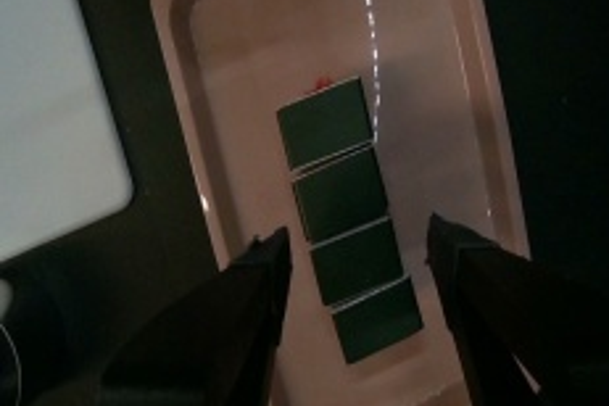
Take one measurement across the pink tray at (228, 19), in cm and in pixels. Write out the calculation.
Physical size ≈ 14.7 cm
Opposite edges: (204, 205), (503, 130)
Size in the image = sqrt((503 - 204)^2 + (205 - 130)^2) = 308 px
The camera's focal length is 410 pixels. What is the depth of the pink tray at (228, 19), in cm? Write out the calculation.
Distance = focal length * physical size / size in the image = 410 * 14.7 / 308 = 19.6 cm
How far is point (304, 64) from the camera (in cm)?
20.1
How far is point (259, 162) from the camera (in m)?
0.207
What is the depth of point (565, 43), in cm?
20.4
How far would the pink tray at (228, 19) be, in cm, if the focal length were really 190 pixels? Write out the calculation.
Distance = focal length * physical size / size in the image = 190 * 14.7 / 308 = 9.1 cm
